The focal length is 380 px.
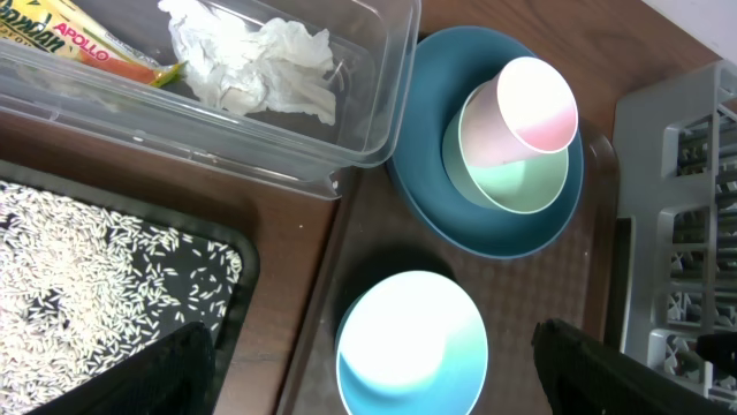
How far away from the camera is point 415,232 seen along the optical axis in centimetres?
33.0

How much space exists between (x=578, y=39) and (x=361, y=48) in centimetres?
30.5

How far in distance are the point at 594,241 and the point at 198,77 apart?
41.2 centimetres

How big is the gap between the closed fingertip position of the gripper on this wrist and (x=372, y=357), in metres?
0.218

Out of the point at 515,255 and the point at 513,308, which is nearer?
the point at 515,255

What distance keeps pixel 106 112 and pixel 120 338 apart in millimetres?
144

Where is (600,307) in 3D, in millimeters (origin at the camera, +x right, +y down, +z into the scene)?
(239, 103, 388)

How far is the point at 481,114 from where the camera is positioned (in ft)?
0.954

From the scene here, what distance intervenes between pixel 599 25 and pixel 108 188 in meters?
0.559

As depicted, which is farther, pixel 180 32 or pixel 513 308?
pixel 513 308

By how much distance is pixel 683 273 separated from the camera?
33.7cm

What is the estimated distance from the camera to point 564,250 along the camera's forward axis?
0.392m

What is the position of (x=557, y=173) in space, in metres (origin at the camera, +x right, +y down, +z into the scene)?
(0.170, -0.032, 0.341)

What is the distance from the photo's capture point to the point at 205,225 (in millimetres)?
263

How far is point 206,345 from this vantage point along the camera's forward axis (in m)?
0.097

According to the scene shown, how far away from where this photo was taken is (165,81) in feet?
0.796

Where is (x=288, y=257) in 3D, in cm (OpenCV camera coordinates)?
(-6.4, 3.8, 28.8)

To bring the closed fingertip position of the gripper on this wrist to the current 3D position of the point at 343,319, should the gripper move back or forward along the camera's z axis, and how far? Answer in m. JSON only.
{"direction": "forward", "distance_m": 0.184}

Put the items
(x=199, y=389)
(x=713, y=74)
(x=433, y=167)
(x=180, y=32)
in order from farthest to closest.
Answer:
(x=713, y=74) → (x=433, y=167) → (x=180, y=32) → (x=199, y=389)

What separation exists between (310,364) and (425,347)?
0.096 meters

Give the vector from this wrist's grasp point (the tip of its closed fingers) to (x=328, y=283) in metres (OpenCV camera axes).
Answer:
(-0.033, 0.025, 0.200)

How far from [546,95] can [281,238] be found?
0.776 ft

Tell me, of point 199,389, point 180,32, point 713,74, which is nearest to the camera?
point 199,389

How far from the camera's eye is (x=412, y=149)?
33.2 cm

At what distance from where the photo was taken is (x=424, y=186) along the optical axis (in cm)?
33.4

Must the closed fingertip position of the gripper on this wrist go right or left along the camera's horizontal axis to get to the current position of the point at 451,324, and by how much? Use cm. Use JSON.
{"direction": "right", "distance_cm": 6.6}

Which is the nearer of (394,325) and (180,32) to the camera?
(180,32)
